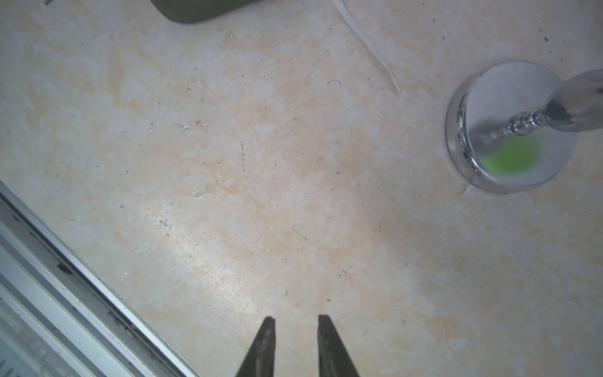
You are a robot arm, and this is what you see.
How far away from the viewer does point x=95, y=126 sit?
25.0cm
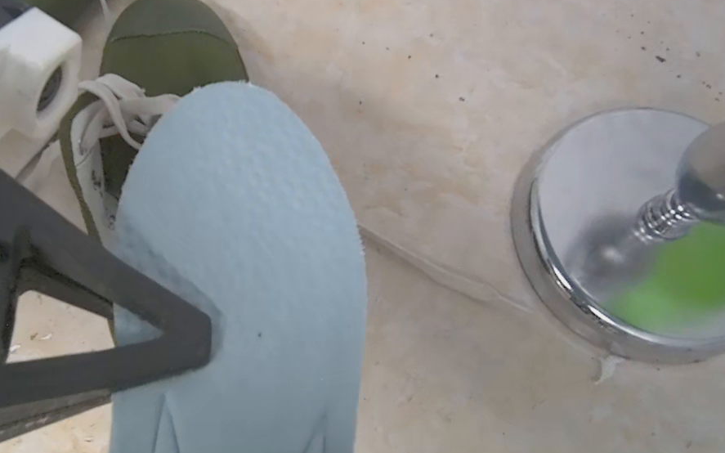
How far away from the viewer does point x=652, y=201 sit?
36.4cm
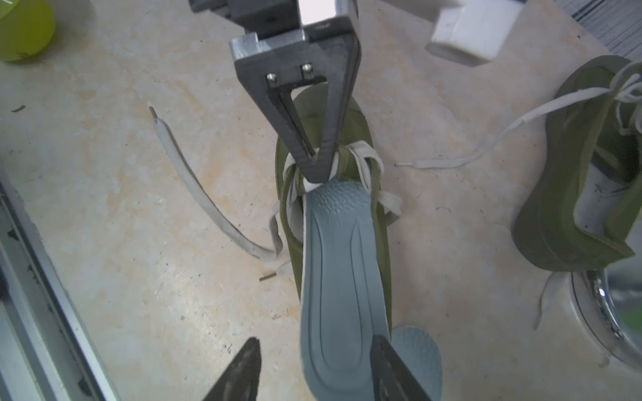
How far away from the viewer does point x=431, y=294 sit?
22.8cm
